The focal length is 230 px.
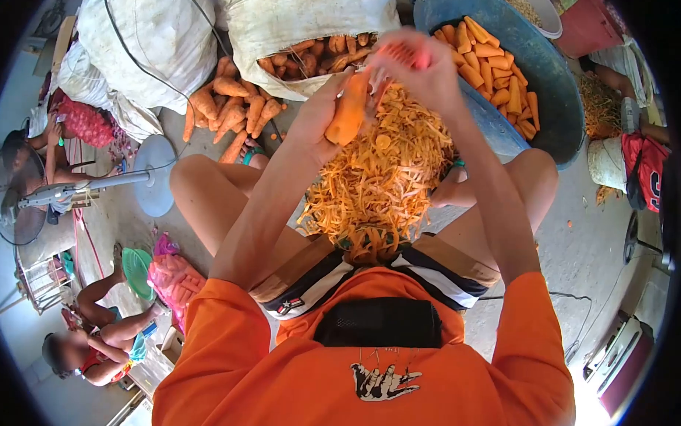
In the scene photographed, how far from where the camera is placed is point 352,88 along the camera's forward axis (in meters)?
0.250

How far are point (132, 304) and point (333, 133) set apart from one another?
77.95 inches

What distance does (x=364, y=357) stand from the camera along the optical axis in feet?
0.755

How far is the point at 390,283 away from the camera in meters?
0.382

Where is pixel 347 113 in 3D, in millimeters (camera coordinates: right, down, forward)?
(9, -119, 257)

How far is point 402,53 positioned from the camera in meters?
0.232

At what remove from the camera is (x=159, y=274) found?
800 millimetres

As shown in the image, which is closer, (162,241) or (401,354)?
(401,354)

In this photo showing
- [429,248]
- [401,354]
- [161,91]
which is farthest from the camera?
[161,91]

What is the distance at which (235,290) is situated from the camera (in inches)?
11.12

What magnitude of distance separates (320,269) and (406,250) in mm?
195

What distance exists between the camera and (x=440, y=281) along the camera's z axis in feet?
1.224

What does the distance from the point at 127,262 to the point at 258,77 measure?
4.279 feet

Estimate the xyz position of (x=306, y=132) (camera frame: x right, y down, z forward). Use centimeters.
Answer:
(-3.9, -9.4, 25.4)

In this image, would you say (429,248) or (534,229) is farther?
(429,248)

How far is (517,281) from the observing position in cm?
22.5

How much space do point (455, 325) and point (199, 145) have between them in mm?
1066

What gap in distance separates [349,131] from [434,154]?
53.4 cm

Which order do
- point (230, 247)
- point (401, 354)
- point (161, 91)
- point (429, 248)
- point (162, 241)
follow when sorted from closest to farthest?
point (401, 354) → point (230, 247) → point (429, 248) → point (161, 91) → point (162, 241)

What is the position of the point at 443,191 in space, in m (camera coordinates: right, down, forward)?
(0.342, -0.072, 0.700)

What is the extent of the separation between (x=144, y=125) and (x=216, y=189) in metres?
0.913

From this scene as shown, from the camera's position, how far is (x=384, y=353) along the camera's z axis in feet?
0.757

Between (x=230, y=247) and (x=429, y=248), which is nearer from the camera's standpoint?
(x=230, y=247)
